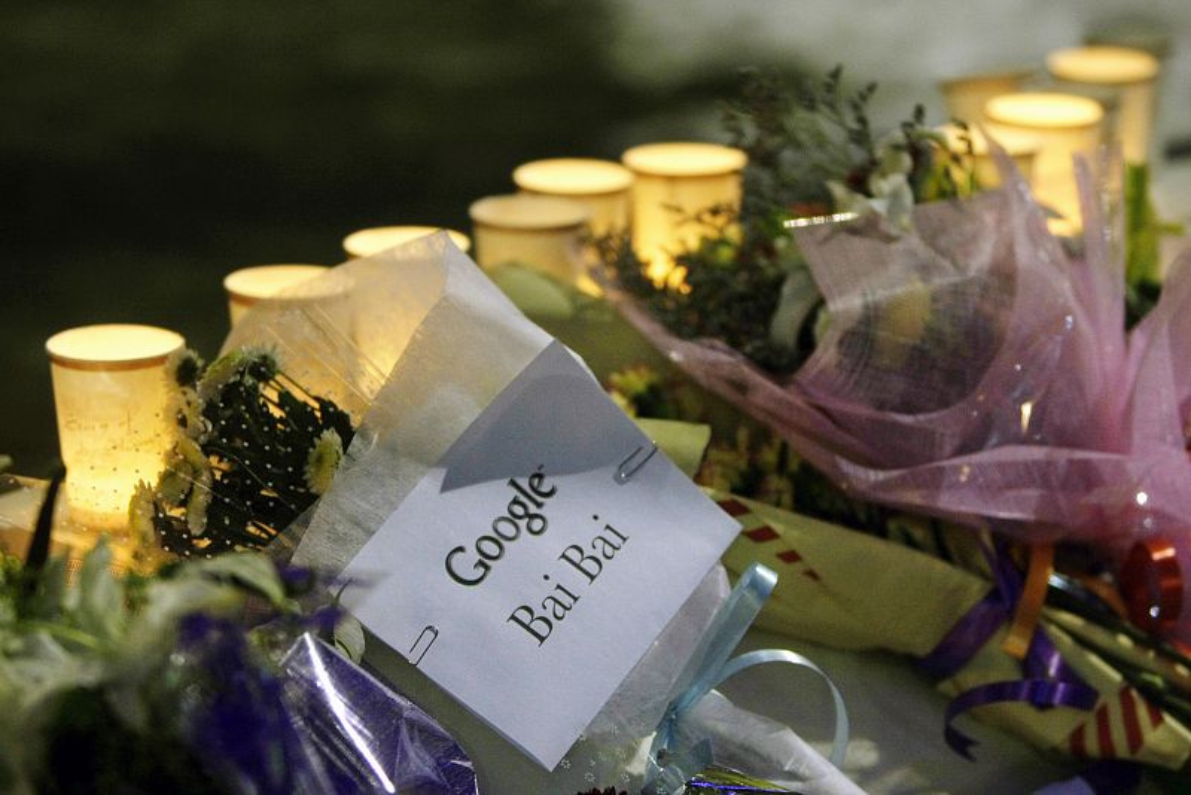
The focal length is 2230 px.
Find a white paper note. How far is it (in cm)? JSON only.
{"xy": [538, 557], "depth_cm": 111.6}
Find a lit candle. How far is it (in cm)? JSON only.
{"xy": [110, 414], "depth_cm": 136.6}
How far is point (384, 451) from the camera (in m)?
1.11
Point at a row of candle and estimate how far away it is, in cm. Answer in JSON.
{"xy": [545, 241], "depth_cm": 165.2}
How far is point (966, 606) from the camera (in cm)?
137.6
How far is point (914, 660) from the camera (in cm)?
140.1
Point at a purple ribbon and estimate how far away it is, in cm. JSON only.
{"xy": [1033, 667], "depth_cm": 137.0}
